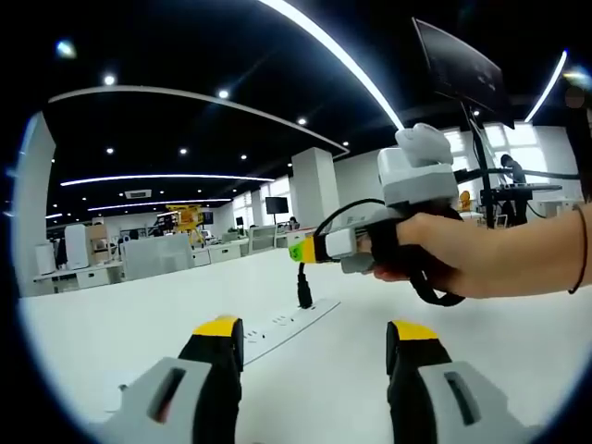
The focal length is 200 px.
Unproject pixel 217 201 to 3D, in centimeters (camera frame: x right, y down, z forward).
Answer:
(-299.3, -84.4, 571.7)

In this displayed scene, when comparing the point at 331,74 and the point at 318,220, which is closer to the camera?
the point at 331,74

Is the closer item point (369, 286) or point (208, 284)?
point (369, 286)

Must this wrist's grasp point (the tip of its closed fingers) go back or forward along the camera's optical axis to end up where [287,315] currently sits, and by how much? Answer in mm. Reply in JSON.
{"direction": "forward", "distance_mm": 99}

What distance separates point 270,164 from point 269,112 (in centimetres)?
219.9

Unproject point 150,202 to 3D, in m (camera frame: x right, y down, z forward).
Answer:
(-5.096, -0.805, 4.579)

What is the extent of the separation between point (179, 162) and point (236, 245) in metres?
3.253

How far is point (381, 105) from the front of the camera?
242.3cm

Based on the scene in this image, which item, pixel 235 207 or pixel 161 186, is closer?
pixel 161 186

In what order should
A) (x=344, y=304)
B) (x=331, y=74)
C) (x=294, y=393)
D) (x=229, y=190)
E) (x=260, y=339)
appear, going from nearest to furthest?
1. (x=294, y=393)
2. (x=260, y=339)
3. (x=344, y=304)
4. (x=331, y=74)
5. (x=229, y=190)

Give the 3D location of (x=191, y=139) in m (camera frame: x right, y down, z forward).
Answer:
(-2.314, -1.699, 2.952)

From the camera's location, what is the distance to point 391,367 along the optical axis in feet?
0.249

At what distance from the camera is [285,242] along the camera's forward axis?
274.0 cm

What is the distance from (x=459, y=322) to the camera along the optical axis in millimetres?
131

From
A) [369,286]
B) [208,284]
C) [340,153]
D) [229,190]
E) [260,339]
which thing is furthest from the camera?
[229,190]

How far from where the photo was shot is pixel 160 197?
15.738 feet

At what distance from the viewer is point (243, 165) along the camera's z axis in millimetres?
4720

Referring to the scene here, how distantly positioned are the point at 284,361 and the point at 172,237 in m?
1.169

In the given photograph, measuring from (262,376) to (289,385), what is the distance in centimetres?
2.4

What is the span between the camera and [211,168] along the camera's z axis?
4.495 metres

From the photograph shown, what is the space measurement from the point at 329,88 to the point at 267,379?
124.14 inches

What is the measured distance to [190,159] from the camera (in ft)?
12.135

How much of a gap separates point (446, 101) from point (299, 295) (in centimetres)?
395.1

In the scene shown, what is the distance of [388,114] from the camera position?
2.688 metres

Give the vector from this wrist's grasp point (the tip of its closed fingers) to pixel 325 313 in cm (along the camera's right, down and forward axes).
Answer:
(1.9, 5.3, 9.6)

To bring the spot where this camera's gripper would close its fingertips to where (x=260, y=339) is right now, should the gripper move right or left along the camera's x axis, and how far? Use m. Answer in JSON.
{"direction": "left", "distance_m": 0.049}

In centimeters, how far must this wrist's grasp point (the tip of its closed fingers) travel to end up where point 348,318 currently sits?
10.0
